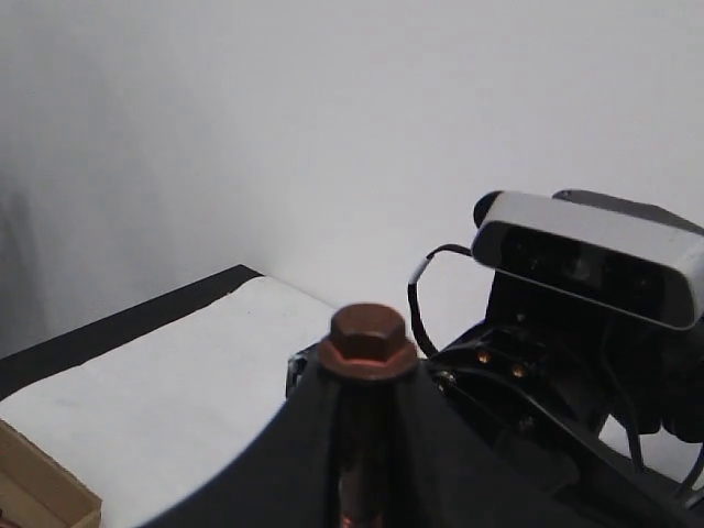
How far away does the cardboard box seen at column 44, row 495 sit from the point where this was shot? Approx. 0.460 m
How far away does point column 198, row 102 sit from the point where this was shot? Approx. 0.905 m
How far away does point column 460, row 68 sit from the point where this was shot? Approx. 0.683 m
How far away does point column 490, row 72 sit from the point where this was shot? Approx. 0.666 m
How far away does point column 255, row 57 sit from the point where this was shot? Approx. 0.825 m
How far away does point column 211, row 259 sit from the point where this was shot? Approx. 1.002 m
